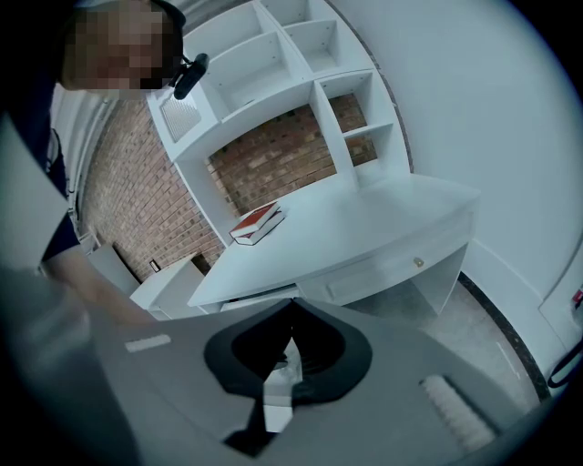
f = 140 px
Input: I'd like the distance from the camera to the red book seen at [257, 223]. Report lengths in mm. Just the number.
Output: 525
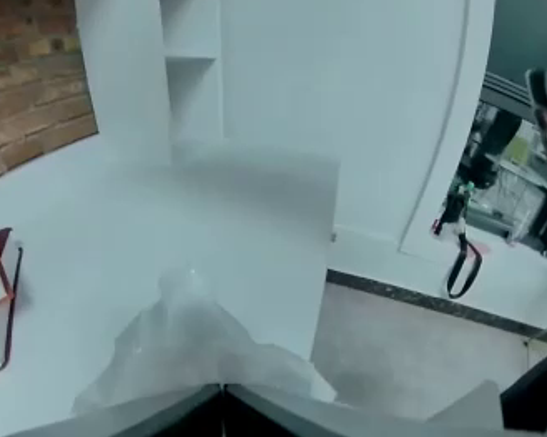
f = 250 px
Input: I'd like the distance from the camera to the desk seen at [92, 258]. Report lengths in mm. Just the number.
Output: 262
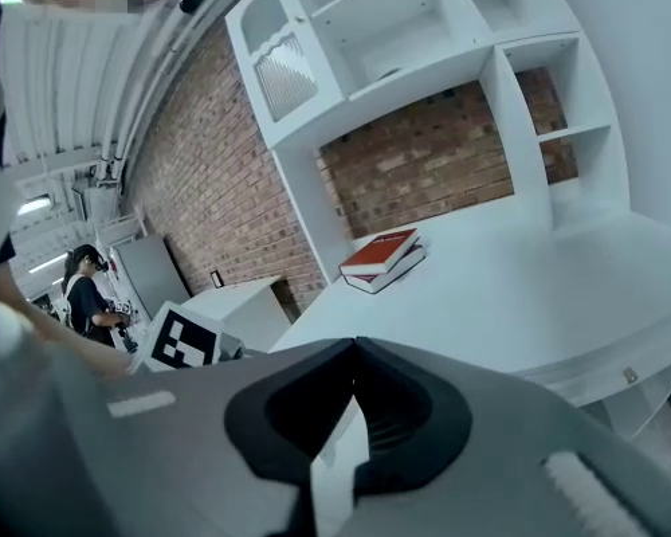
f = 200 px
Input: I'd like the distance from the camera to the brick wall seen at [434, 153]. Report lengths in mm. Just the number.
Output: 615
